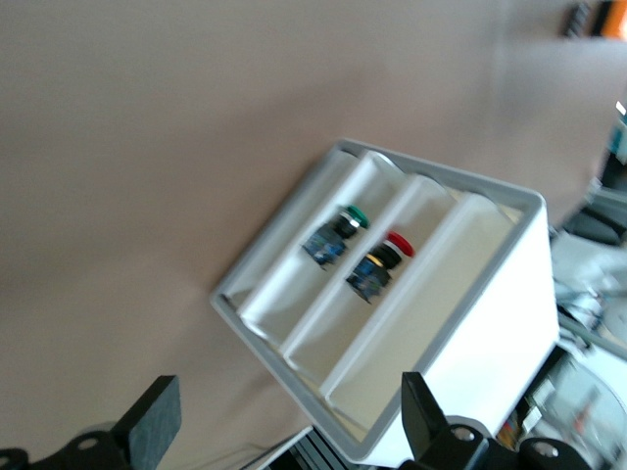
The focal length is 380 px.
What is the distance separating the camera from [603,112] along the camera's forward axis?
3.572 feet

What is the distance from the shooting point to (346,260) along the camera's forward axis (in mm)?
412

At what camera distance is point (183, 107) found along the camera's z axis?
38.7cm

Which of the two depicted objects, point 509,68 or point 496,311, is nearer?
point 496,311

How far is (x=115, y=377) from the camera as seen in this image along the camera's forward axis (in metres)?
0.464

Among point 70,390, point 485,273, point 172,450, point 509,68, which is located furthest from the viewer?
point 509,68

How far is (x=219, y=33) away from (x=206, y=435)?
575 mm

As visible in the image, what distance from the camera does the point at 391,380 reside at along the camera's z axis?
1.086ft

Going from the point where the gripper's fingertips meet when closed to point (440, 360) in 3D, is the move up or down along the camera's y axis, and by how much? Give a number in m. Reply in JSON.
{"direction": "down", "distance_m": 0.039}

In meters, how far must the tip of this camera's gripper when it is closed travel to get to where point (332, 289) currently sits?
0.241

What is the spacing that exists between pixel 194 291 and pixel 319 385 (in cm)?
21.2

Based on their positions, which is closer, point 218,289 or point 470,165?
point 218,289

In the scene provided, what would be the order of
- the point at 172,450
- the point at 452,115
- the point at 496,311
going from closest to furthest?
1. the point at 496,311
2. the point at 172,450
3. the point at 452,115

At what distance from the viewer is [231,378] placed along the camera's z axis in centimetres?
59.1

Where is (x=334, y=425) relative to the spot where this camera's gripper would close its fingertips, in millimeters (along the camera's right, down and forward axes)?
(26, 99, 162)

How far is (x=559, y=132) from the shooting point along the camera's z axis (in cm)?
96.1

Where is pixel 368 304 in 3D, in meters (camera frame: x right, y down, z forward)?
(0.057, 0.070, 0.413)

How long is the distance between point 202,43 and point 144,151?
4.79 inches

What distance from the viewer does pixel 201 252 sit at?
0.468m

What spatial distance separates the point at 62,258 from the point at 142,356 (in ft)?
0.556

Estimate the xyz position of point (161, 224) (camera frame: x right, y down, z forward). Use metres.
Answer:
(-0.174, -0.016, 0.423)

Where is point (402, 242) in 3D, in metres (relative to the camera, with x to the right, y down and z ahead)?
(0.092, 0.003, 0.410)

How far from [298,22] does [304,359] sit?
0.373 meters

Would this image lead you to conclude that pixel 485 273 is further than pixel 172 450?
No

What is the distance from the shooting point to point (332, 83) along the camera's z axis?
0.486 meters

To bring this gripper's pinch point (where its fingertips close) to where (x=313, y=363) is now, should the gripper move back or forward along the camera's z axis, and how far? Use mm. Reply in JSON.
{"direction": "forward", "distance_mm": 228}

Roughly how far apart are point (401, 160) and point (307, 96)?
0.142 metres
